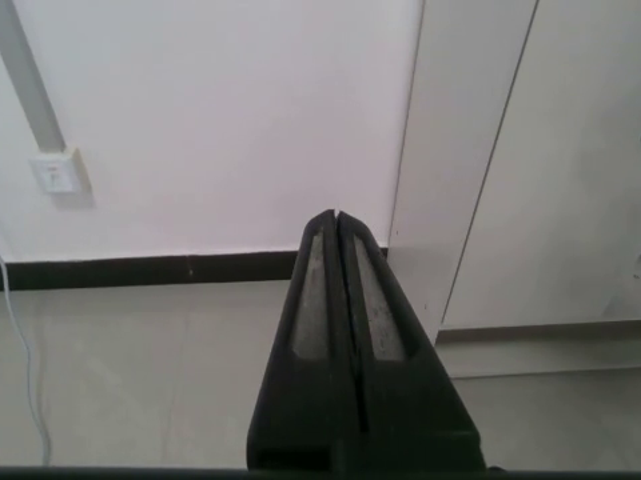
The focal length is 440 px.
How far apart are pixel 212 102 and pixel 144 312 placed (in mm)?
410

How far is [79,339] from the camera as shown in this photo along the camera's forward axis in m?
0.750

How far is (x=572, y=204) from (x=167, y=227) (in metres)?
0.630

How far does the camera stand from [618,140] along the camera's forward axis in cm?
48.8

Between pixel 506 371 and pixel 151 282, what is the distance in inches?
26.29

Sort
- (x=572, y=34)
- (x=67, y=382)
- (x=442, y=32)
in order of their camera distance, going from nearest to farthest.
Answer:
(x=572, y=34) < (x=442, y=32) < (x=67, y=382)

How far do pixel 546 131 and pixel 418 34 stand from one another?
27.5 centimetres

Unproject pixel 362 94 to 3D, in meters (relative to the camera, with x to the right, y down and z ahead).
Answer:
(0.064, -0.229, 0.684)

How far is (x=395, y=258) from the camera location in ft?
2.662

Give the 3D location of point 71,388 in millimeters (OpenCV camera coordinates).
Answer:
(-410, 245, 684)

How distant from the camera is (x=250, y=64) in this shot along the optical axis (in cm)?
64.0

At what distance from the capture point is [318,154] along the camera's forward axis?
733 millimetres

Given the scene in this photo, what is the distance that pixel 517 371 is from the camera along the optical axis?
2.498 ft

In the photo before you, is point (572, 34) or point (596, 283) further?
point (596, 283)

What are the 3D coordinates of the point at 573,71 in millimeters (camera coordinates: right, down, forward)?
(244, -164, 428)

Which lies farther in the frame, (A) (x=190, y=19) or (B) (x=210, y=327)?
(B) (x=210, y=327)

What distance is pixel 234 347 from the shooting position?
2.491ft

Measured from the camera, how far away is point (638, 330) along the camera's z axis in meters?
0.848

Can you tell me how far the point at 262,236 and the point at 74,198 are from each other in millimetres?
331

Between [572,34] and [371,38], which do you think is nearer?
[572,34]

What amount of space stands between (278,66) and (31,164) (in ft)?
1.361

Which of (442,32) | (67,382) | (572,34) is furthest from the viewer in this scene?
(67,382)

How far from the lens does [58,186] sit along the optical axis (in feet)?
2.223
